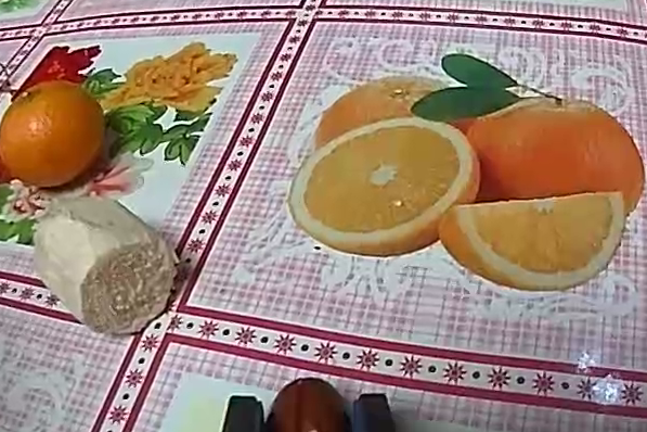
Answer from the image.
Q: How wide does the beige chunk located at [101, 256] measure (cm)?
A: 2.6
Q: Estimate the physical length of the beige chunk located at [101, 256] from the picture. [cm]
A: 3.7
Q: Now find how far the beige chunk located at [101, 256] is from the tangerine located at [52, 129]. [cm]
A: 5.8
